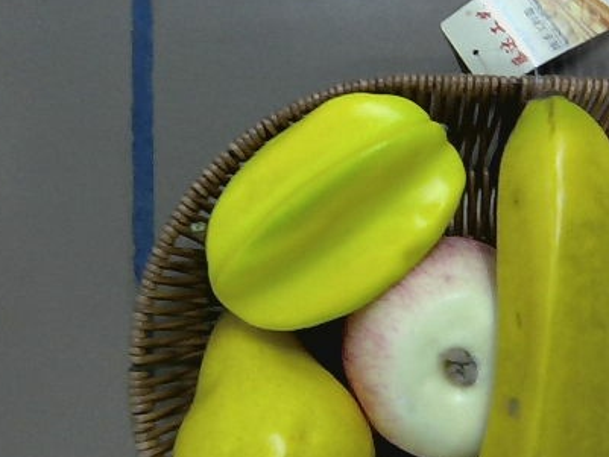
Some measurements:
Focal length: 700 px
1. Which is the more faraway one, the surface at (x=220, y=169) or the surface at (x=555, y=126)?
the surface at (x=220, y=169)
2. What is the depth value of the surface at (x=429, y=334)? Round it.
Estimated at 0.24 m.
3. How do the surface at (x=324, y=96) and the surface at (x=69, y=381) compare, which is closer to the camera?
It's the surface at (x=324, y=96).
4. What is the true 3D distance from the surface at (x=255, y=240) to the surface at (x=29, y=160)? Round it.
Best guess: 0.14 m.
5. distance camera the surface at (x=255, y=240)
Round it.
It's roughly 0.24 m from the lens.
